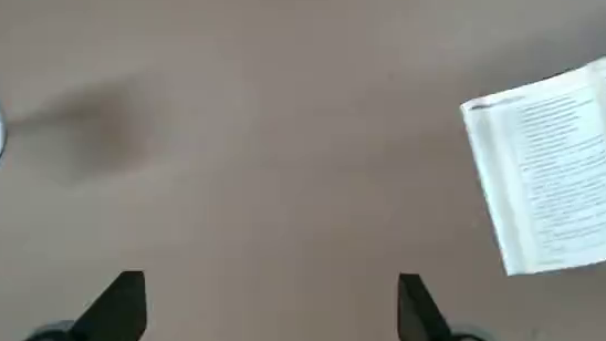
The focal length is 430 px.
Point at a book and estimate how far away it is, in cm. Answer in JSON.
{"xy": [559, 142], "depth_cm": 51.7}
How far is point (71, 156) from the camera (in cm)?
56.5
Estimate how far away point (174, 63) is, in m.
0.553
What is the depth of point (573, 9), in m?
0.540
